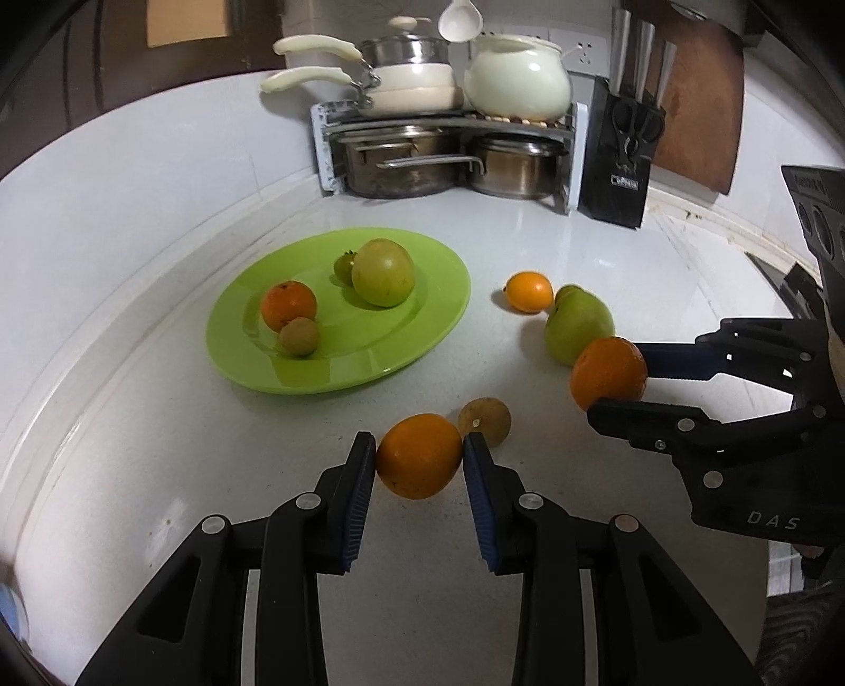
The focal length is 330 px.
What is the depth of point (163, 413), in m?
0.189
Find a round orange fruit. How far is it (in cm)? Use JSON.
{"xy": [418, 456], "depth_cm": 11.2}
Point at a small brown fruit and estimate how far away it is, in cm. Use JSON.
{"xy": [488, 415], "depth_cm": 15.6}
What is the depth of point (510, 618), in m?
0.104
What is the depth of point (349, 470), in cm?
9.4
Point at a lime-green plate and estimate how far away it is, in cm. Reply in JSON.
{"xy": [368, 341], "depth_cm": 22.4}
